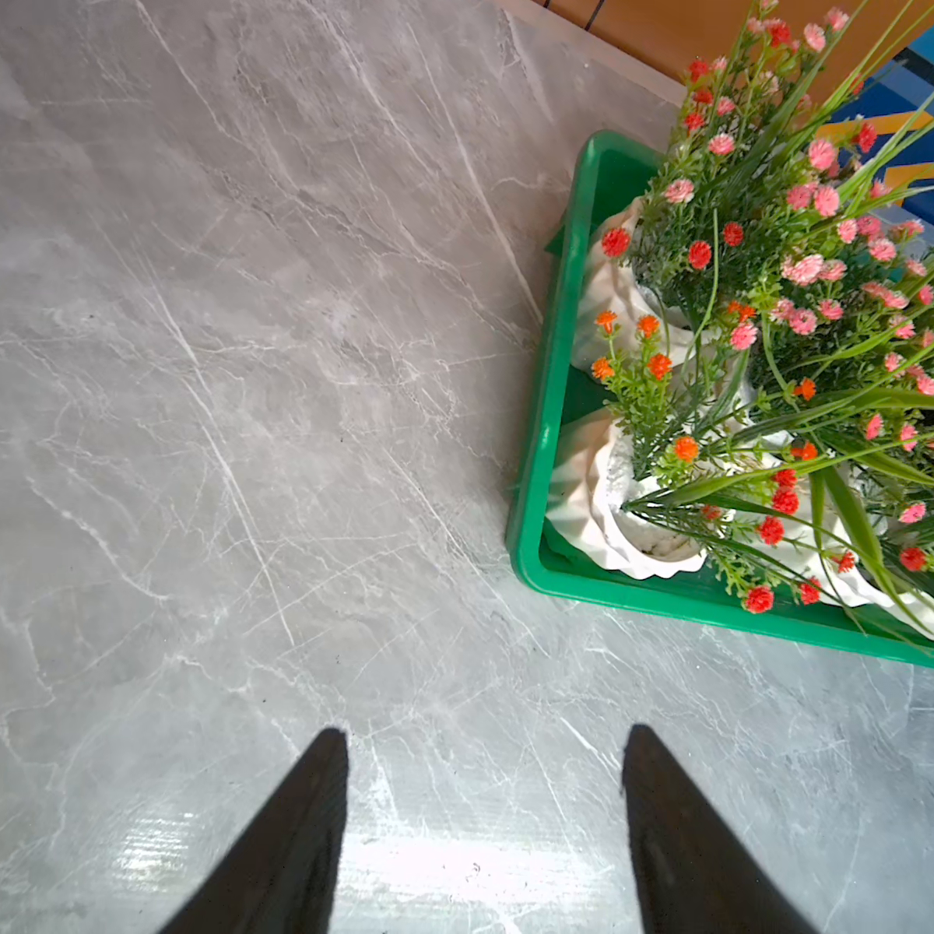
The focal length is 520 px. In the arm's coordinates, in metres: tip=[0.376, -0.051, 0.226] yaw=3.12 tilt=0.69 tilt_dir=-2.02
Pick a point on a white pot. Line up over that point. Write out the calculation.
White pot: at (595, 484)
Spot straight below the gripper: (369, 612)
Offset right in the picture: about 0.097 m
Offset up in the picture: about 0.062 m
Picture right, in the arm's axes = (cos(yaw), sin(yaw)) = (cos(3.12), sin(3.12)) = (-1.000, 0.022)
Picture up, in the arm's axes = (-sin(yaw), cos(yaw)) = (-0.022, -1.000)
Move = offset right * picture right + offset up * picture up = 0.097 * (-1.000, 0.022) + 0.062 * (-0.022, -1.000) = (-0.098, -0.060) m
Target = tip + move = (0.376, -0.051) + (-0.098, -0.060) = (0.278, -0.111) m
Length of the move = sqrt((-0.098)^2 + (-0.060)^2) = 0.115 m
Lined up before moving (within 0.02 m)? 0.115 >= 0.02, so no
